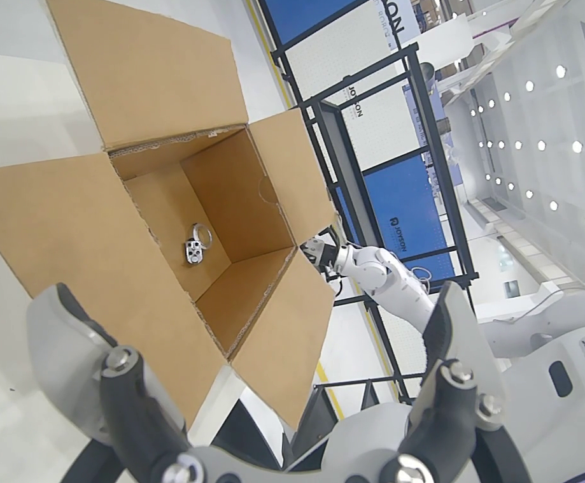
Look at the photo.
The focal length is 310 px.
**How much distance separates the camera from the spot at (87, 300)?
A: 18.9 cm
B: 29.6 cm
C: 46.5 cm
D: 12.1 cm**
A

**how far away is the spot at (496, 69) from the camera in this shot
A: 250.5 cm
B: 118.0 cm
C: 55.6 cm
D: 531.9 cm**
D

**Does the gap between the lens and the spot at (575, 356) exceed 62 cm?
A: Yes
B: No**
B

